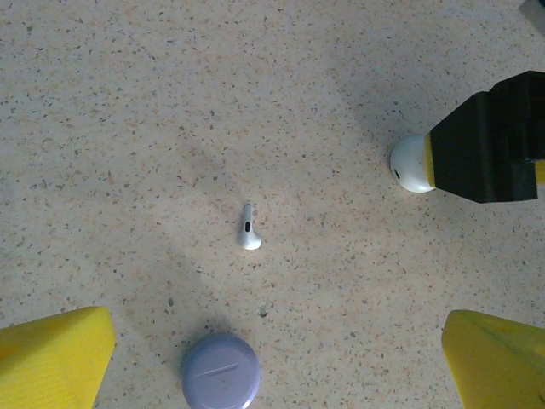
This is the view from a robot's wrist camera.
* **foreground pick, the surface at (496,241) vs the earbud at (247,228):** the earbud at (247,228)
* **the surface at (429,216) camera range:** 0.290 meters
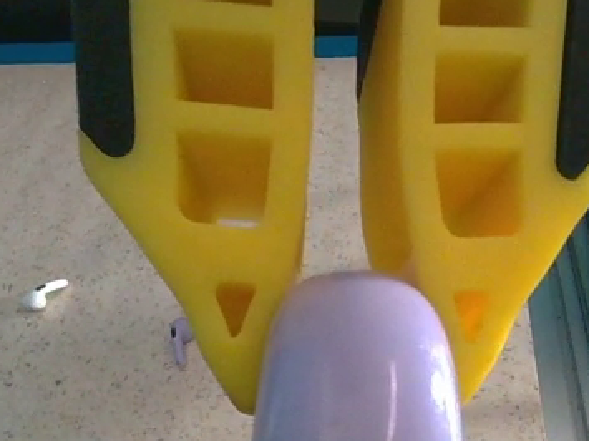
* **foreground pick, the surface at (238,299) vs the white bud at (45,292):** the surface at (238,299)
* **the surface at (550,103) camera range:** 0.075 meters
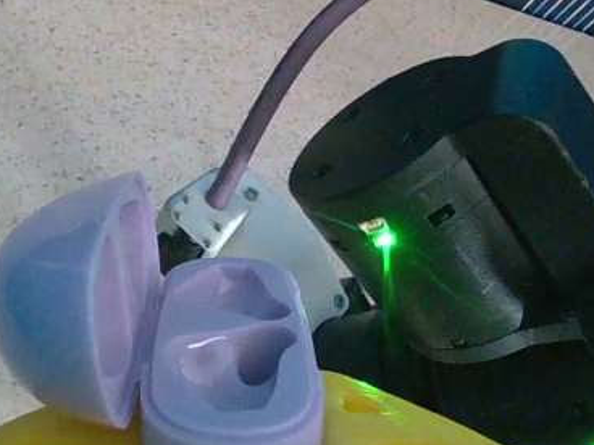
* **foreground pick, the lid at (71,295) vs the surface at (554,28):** the lid at (71,295)
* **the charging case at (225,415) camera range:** 0.064 meters
